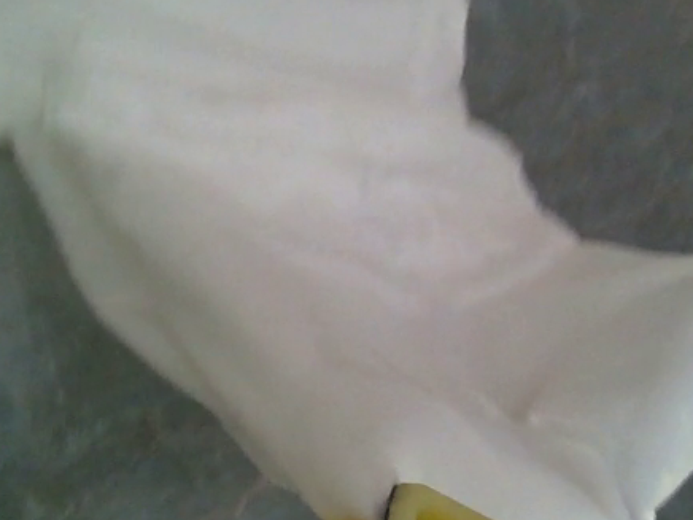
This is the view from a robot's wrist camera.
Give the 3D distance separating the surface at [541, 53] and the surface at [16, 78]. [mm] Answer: 306 mm
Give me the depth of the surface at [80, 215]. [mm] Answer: 231 mm
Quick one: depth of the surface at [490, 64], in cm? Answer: 37.7 cm
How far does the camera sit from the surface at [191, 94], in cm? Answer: 25.1 cm
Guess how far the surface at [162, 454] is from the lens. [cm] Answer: 23.4 cm
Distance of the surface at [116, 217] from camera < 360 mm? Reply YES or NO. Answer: YES
